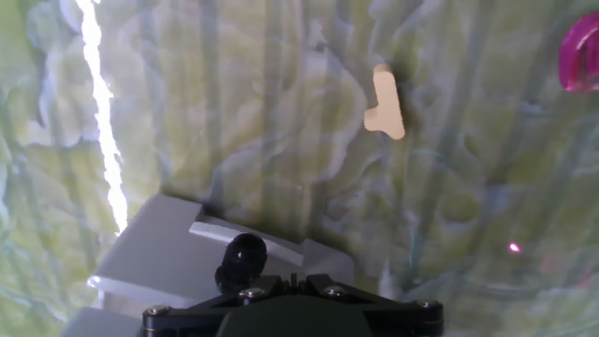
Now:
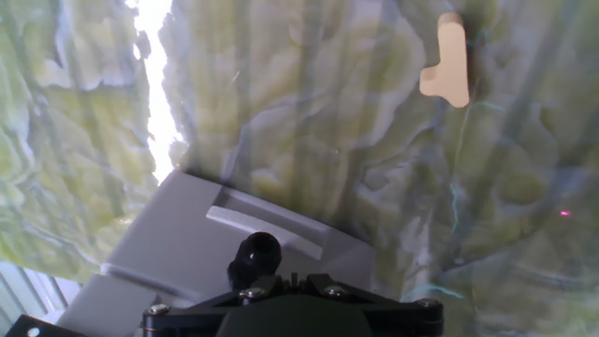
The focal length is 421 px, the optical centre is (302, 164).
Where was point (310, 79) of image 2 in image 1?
[272, 124]
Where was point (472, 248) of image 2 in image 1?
[427, 267]
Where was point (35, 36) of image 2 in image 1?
[19, 99]
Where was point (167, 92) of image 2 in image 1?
[142, 143]
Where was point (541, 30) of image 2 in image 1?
[455, 74]
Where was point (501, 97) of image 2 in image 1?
[432, 130]
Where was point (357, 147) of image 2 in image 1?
[317, 181]
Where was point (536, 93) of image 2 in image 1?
[459, 124]
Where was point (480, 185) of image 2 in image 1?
[426, 208]
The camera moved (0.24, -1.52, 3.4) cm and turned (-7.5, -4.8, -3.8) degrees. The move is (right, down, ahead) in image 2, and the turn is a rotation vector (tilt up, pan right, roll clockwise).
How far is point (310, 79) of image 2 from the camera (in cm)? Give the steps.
Same point in image 1: (272, 124)
Lens distortion: small
With the camera's turn undone = (272, 124) rotated by (7.5, 4.8, 3.8) degrees = (312, 67)
Parallax in y = 67 − 79 = -12 px
Pixels from centre = 67 − 164 = -97 px
Depth = (focal length × move down − pixels from centre × move ahead) ÷ parallax = (421 × (-1.52) − (-97) × 3.4) ÷ (-12) = (-639.92 − (-329.8)) ÷ (-12) = -310.12 ÷ (-12) = 25.8 cm
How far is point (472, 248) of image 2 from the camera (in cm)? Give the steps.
Same point in image 1: (427, 267)
Lens distortion: small
With the camera's turn undone = (427, 267) rotated by (7.5, 4.8, 3.8) degrees = (457, 221)
Parallax in y = 221 − 248 = -27 px
Pixels from centre = 221 − 164 = 57 px
Depth = (focal length × move down − pixels from centre × move ahead) ÷ parallax = (421 × (-1.52) − 57 × 3.4) ÷ (-27) = (-639.92 − 193.8) ÷ (-27) = -833.72 ÷ (-27) = 30.9 cm
